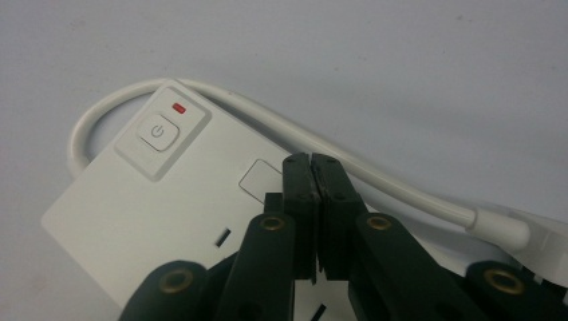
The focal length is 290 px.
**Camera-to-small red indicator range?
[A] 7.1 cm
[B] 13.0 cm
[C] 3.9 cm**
[B]

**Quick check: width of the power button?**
1.3 cm.

